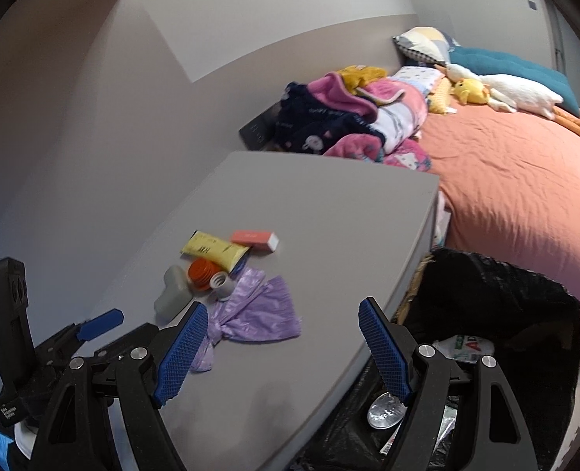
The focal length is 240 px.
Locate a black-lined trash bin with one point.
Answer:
[517, 299]

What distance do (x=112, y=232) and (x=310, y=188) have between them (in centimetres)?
42.7

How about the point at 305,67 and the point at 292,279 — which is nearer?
the point at 292,279

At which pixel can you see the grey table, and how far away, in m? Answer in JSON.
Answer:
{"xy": [322, 221], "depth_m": 0.314}

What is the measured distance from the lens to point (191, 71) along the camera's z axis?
0.430 metres

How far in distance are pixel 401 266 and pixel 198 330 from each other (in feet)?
0.680

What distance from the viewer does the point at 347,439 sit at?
0.216m

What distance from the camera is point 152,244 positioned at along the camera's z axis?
0.456 m

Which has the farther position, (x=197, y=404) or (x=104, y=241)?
(x=104, y=241)

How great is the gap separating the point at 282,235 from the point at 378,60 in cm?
126.9

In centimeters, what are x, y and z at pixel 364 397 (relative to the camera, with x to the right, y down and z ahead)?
(9.5, 20.2, 23.9)

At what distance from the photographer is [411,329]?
13.77 inches

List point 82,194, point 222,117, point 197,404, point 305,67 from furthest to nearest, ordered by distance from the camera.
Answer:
point 305,67 > point 222,117 > point 82,194 > point 197,404

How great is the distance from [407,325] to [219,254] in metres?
0.313

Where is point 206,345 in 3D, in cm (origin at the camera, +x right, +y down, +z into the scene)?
(-9.4, 12.4, 23.9)

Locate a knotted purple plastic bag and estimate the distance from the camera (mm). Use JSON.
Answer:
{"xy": [252, 314], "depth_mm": 253}

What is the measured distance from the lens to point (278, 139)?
626 millimetres

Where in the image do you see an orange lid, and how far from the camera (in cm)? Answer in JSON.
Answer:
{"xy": [201, 272], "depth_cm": 29.2}

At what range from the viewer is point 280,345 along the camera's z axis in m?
0.225

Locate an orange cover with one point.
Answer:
(517,182)

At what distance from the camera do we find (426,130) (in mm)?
803

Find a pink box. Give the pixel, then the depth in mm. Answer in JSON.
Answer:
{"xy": [255, 240], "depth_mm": 310}

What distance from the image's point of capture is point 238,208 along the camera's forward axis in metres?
0.409
